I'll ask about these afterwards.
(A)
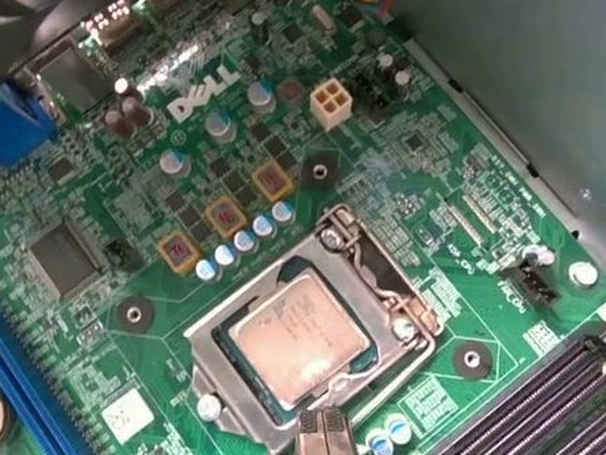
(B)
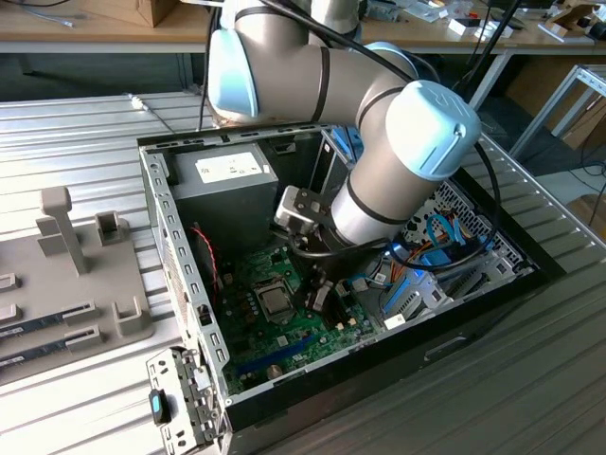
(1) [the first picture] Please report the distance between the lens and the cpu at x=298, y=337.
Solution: around 164 mm
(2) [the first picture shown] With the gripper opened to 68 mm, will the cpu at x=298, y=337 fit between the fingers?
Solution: yes
